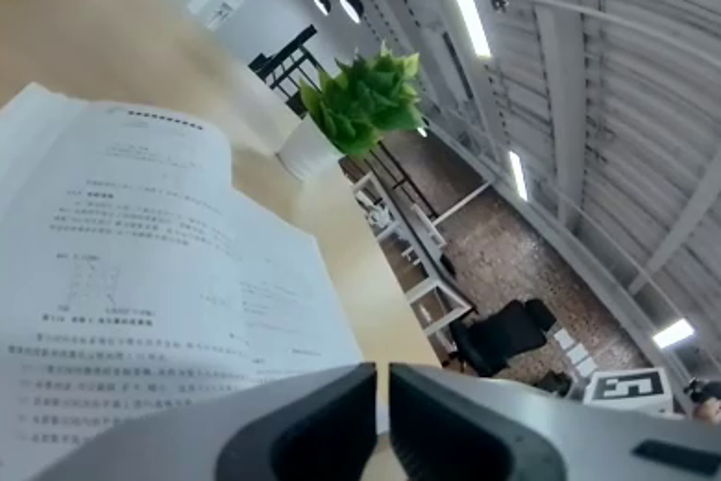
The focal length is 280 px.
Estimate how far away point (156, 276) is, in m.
0.10
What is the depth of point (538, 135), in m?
3.52
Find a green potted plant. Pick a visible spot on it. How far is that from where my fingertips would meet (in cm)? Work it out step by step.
Where the fingertips would meet: at (409, 353), depth ≈ 11.0 cm
Green potted plant: at (361, 104), depth ≈ 45.3 cm
Forward = object depth - fingertip depth = 45.3 - 11.0 = 34.3 cm
Right of the fingertips ≈ -5.8 cm
Down from the fingertips ≈ -26.1 cm
Distance = sqrt(forward^2 + right^2 + down^2) = sqrt(34.3^2 + (-5.8)^2 + (-26.1)^2) = 43.5 cm
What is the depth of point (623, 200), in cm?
277.2
